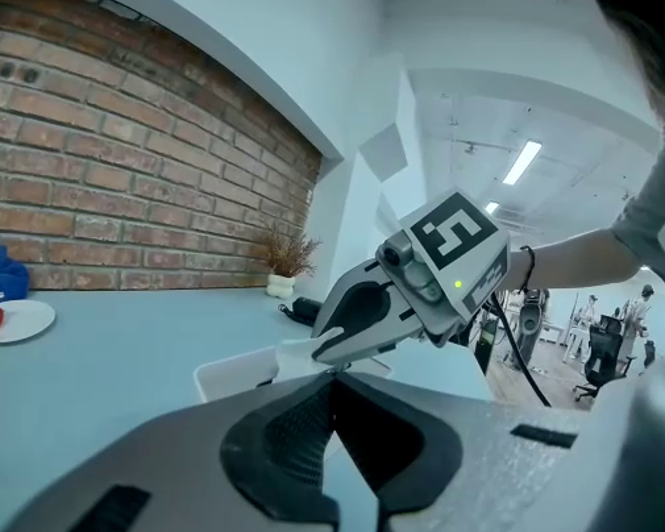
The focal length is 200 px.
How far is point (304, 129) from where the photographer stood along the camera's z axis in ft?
2.357

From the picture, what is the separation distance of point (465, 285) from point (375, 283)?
0.283 ft

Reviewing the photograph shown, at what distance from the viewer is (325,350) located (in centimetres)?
17.5

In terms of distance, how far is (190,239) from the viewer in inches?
20.13

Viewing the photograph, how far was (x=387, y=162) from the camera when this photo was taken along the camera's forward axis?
41.79 inches

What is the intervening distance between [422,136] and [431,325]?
11.138 ft

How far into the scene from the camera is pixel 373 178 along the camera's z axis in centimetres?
110.5

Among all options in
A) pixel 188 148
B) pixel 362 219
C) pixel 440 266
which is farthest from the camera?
pixel 362 219

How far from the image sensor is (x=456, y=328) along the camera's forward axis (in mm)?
154

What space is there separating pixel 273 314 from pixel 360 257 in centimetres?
71.5

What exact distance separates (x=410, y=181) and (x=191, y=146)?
2320 millimetres

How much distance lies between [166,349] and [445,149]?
12.657 feet

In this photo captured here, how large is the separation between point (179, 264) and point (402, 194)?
199.4 cm

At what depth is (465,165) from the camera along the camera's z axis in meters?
2.985

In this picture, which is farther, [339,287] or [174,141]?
[174,141]

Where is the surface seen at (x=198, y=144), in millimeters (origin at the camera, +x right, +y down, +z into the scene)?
(-381, -354, 458)

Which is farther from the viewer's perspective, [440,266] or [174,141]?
[174,141]

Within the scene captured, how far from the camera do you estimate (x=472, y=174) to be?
10.461ft

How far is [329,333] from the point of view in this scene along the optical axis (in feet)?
0.602

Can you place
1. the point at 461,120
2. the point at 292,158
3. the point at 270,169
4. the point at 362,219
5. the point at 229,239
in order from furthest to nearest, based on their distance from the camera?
the point at 461,120 → the point at 362,219 → the point at 292,158 → the point at 270,169 → the point at 229,239

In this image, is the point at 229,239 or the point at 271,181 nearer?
the point at 229,239

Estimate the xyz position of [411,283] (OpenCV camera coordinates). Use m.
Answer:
(0.068, 0.015, 0.164)

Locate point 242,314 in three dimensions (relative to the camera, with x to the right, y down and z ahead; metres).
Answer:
(-0.230, 0.122, 0.476)
